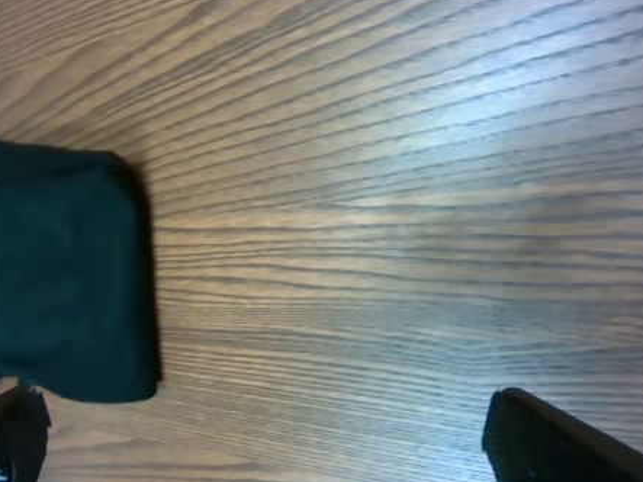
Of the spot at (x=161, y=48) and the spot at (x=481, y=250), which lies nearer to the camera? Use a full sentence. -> Of the spot at (x=161, y=48) and the spot at (x=481, y=250), the one in front from the camera's view is the spot at (x=481, y=250).
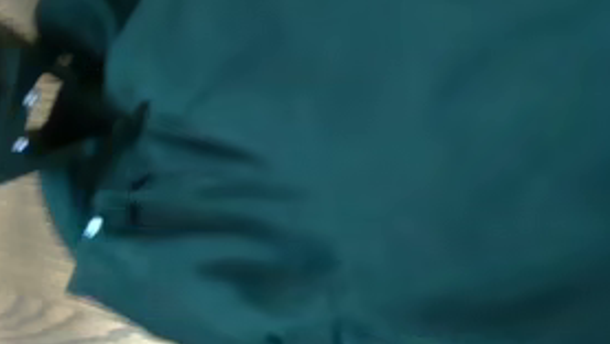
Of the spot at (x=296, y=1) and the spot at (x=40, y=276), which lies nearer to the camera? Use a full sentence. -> Of the spot at (x=296, y=1) and the spot at (x=40, y=276), the one in front from the camera's view is the spot at (x=296, y=1).
